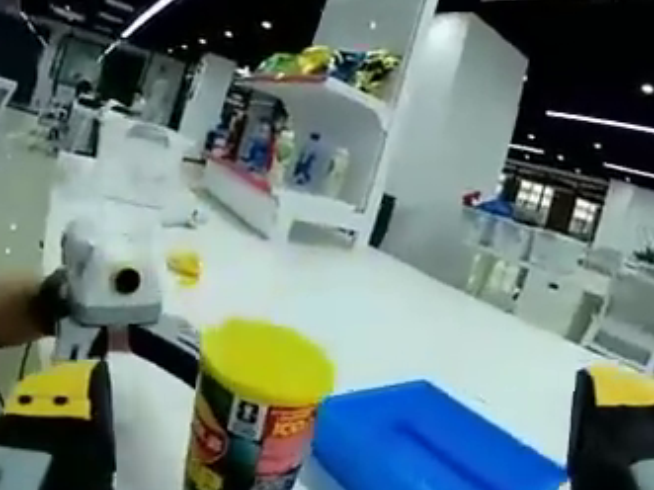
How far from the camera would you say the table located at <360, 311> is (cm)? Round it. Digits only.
93
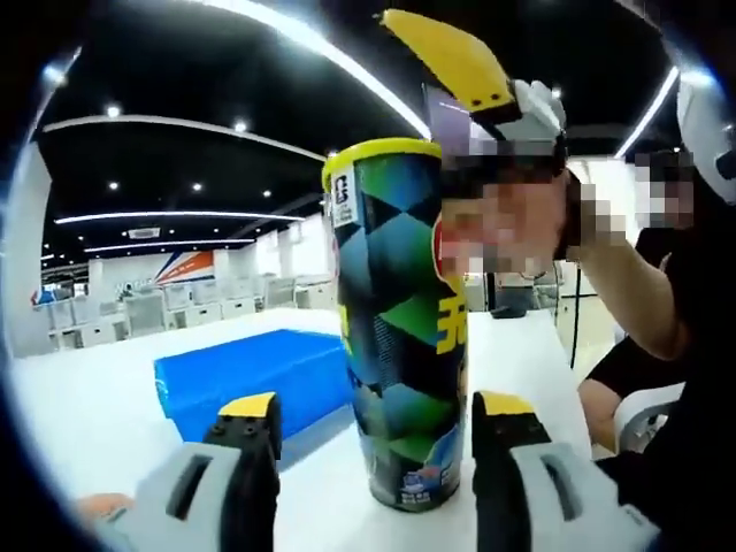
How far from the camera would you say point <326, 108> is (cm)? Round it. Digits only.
235
